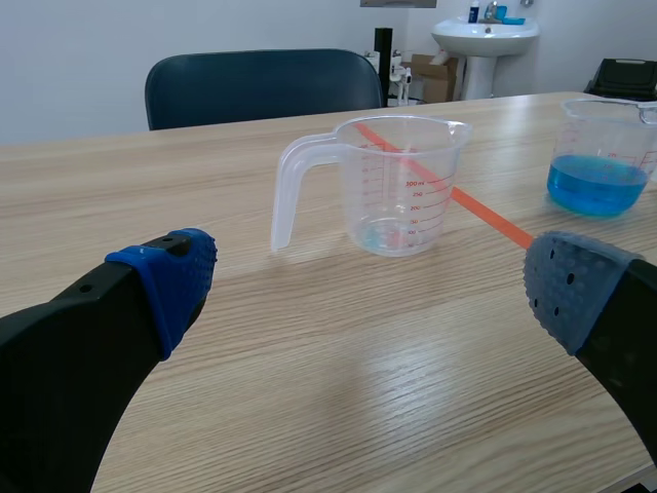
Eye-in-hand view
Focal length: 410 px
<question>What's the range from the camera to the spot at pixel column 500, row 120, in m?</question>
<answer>0.627 metres.</answer>
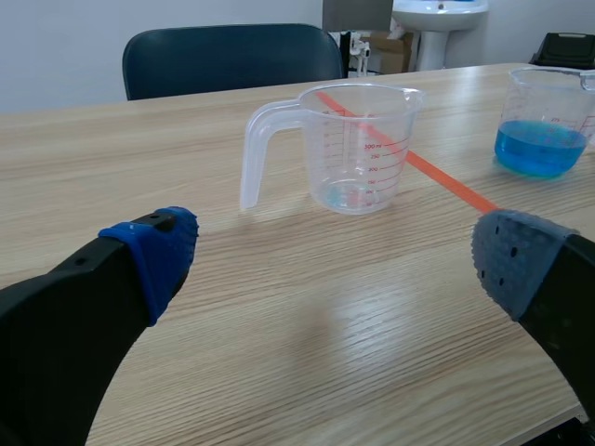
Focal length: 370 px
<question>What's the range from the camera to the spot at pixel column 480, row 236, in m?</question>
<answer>0.108 metres.</answer>
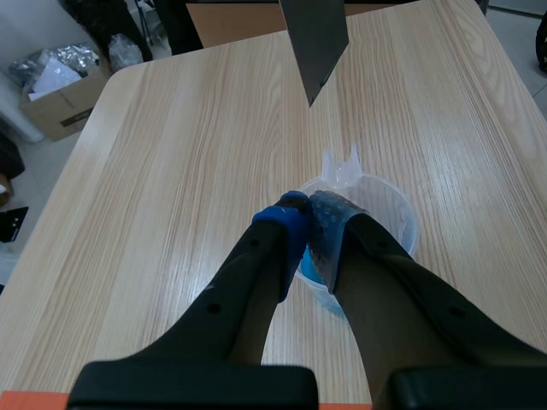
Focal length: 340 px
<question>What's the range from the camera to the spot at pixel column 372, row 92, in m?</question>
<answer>0.413 metres.</answer>
